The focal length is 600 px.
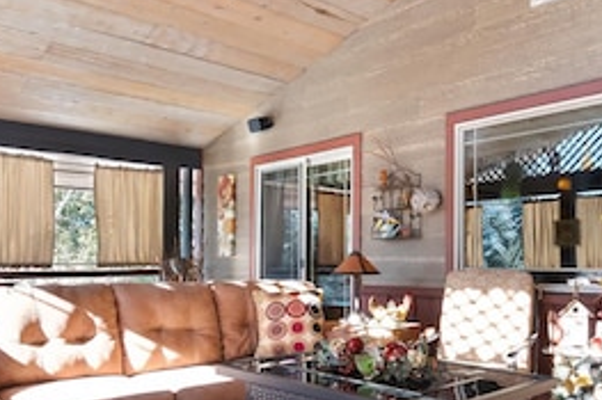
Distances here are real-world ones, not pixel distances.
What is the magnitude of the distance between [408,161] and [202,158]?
3.34m

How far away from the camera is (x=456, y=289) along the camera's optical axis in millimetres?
4086

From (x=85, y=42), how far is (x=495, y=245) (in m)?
3.63

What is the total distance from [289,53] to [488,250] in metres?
2.66

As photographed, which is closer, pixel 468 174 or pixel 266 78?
pixel 468 174

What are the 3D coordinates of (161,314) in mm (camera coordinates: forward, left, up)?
(3608, 808, -688)

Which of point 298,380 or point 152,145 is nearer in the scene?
point 298,380

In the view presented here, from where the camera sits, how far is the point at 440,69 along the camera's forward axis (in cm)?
473

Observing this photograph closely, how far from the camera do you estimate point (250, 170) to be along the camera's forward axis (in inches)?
264

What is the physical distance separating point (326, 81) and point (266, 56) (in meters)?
0.59

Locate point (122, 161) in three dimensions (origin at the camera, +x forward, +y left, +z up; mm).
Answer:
(7179, 2012, 420)

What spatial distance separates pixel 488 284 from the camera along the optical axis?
12.8 feet

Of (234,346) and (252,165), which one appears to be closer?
(234,346)

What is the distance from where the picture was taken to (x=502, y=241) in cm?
424

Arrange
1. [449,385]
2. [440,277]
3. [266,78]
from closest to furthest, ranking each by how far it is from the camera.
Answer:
[449,385] < [440,277] < [266,78]

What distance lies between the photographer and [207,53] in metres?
5.52

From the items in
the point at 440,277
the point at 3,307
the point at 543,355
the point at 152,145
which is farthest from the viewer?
the point at 152,145

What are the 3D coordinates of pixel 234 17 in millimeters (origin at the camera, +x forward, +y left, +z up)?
(5054, 508, 1463)

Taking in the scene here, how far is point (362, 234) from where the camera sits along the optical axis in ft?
17.3

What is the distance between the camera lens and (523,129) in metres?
4.19

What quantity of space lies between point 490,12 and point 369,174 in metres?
1.64

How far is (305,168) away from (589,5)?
3028mm

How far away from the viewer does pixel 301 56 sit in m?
5.78
